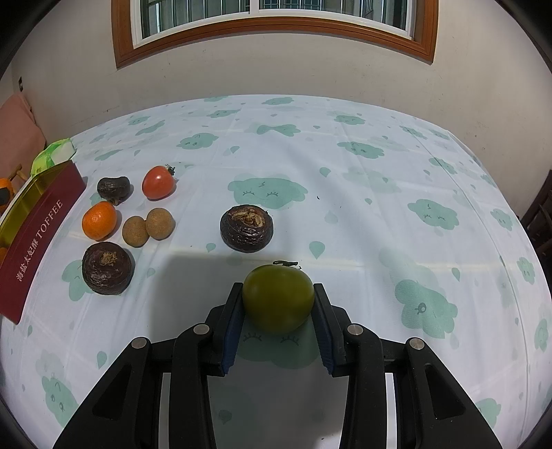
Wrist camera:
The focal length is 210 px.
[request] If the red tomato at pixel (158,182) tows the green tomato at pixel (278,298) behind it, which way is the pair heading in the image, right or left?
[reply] left
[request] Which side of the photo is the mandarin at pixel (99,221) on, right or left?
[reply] left
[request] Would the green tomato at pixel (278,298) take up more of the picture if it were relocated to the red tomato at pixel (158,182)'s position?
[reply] no
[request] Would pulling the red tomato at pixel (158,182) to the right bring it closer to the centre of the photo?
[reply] yes
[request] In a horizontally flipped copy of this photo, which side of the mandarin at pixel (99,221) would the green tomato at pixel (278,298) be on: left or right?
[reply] left
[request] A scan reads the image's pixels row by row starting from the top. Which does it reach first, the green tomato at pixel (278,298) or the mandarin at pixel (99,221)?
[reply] the mandarin
